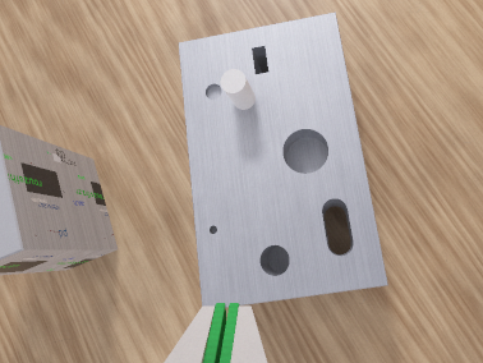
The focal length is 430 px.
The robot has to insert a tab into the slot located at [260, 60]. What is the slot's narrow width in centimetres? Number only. 0.9
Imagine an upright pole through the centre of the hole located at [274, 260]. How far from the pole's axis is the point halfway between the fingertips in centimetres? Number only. 1.5
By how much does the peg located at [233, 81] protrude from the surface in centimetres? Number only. 3.0
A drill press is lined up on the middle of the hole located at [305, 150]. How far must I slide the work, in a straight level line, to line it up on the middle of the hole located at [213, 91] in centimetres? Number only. 7.2
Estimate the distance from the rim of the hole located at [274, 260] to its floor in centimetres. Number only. 3.1
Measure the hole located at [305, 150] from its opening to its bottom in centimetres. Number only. 2.1
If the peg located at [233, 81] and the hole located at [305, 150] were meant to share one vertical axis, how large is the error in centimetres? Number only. 5.2
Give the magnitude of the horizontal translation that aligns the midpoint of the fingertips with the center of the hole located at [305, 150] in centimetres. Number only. 7.4
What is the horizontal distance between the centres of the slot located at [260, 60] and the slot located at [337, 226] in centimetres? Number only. 11.7
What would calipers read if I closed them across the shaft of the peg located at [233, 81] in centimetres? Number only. 1.5
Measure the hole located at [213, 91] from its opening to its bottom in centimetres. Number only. 0.4
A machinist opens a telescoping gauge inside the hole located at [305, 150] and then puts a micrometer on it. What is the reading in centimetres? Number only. 2.8
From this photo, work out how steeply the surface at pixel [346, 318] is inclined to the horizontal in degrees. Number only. 0
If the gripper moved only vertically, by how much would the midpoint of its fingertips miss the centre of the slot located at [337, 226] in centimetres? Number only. 3.8
